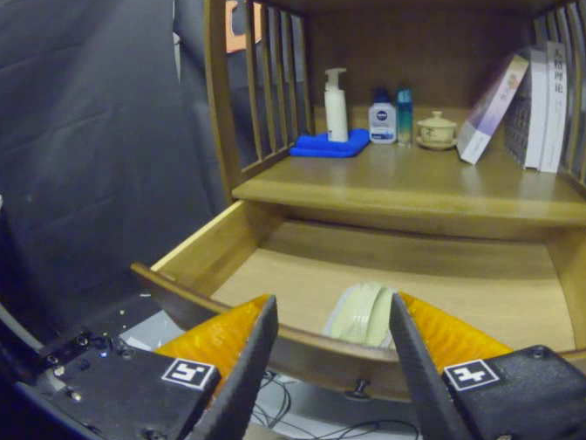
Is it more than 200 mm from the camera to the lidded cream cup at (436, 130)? Yep.
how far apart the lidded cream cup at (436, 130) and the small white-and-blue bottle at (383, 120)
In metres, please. About 0.127 m.
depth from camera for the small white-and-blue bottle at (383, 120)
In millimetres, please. About 553 mm.
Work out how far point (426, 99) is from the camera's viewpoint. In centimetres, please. About 51.2 cm.
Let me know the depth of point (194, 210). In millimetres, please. About 1316 mm.
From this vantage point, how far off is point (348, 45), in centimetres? About 51.8 cm.
